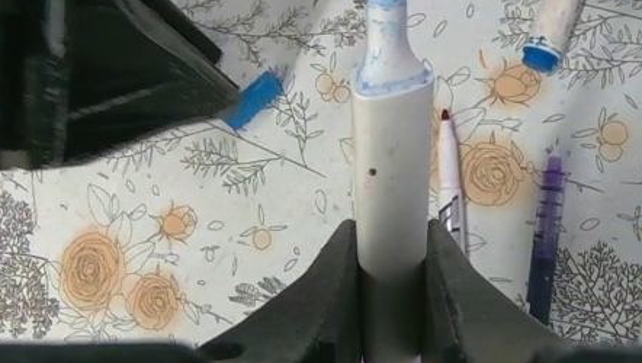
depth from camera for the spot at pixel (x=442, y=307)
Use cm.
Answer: 9.2 centimetres
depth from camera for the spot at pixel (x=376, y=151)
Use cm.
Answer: 10.4 centimetres
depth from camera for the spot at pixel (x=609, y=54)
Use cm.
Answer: 24.1 centimetres
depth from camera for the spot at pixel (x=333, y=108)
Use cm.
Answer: 28.9 centimetres
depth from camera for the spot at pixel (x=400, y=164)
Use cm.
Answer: 10.6 centimetres
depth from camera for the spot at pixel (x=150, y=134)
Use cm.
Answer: 25.4 centimetres
